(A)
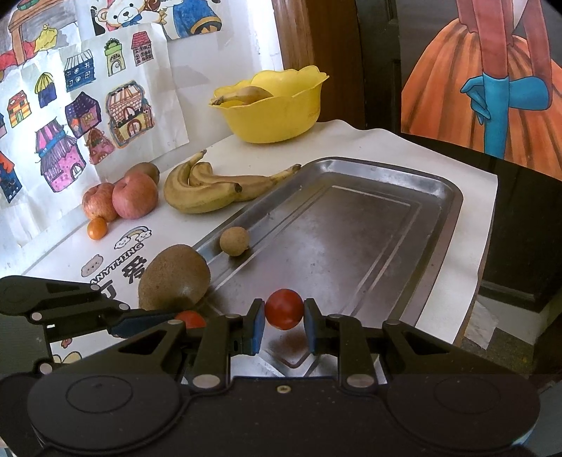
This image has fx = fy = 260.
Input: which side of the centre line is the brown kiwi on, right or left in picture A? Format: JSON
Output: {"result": "left"}
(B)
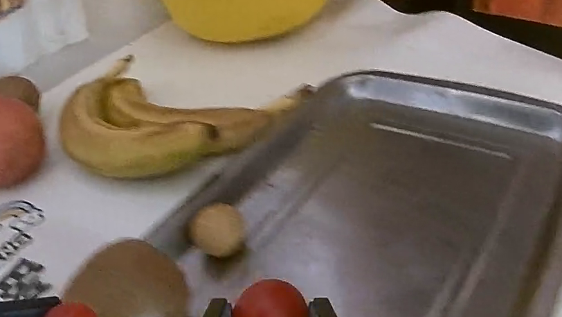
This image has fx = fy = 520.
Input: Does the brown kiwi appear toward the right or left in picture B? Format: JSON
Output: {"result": "left"}
